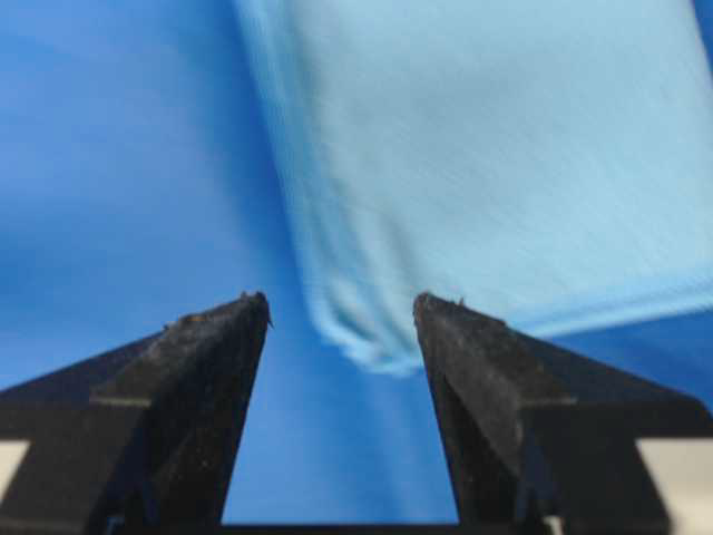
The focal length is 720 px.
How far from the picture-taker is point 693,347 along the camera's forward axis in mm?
264

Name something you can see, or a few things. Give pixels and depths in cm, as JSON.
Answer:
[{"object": "towel", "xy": [501, 156], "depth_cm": 25.0}]

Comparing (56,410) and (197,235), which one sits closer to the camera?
(56,410)

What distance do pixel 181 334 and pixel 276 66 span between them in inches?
6.39

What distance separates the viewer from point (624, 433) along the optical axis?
0.262 ft

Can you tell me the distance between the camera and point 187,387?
0.316 feet

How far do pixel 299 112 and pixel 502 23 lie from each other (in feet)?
0.251

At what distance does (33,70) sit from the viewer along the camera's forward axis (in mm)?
276

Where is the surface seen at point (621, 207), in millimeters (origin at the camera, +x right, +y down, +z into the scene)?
(91, -24, 246)

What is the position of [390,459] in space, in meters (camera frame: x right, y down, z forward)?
(0.014, 0.067, 0.268)

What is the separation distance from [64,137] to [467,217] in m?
0.155

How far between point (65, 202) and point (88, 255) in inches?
0.88

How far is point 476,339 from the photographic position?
0.115 m

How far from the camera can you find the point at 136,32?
0.272 m

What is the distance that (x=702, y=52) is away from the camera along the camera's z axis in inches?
9.68

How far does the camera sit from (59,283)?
27.6 centimetres

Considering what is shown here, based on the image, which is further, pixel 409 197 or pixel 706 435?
pixel 409 197
